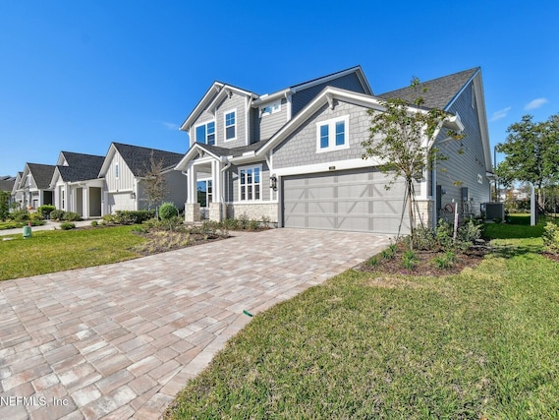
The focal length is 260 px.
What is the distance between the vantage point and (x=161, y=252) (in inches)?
303

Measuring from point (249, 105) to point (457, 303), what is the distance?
15109mm

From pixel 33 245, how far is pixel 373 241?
12043mm

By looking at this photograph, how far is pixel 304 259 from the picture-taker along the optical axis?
648 centimetres

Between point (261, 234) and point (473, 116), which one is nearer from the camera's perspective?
point (261, 234)

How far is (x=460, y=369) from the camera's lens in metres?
2.28

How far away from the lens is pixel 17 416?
1.85 m

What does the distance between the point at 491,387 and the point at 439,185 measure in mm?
9617

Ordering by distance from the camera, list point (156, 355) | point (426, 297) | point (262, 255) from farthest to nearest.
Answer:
point (262, 255) > point (426, 297) > point (156, 355)

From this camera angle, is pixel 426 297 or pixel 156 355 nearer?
pixel 156 355

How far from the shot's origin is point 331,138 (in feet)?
35.7

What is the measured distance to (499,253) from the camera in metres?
6.82

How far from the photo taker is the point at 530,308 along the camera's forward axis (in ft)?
11.5

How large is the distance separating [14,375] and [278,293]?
10.1 ft

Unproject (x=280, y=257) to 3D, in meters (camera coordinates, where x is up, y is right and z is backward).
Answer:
(-1.22, 0.03, -6.72)

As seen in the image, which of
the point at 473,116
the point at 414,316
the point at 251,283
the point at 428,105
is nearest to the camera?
the point at 414,316

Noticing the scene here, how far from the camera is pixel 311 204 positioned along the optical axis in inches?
465

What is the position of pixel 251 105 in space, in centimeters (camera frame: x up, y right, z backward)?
(639, -168, -1590)

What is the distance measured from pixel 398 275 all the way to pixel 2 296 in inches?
272

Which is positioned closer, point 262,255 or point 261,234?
point 262,255

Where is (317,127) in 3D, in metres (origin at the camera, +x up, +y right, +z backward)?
(3.58, 1.66, -11.29)

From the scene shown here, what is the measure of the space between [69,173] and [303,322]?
102 ft

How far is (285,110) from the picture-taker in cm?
1493
